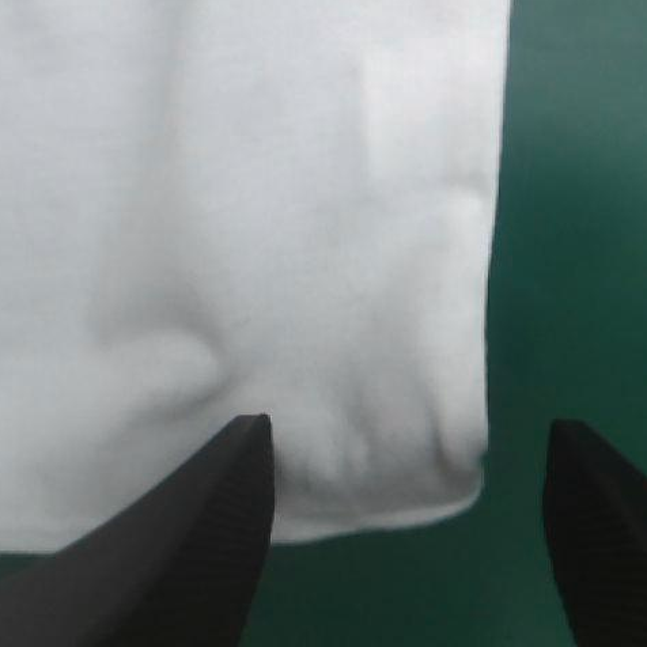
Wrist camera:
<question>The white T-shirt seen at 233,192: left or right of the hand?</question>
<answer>left</answer>
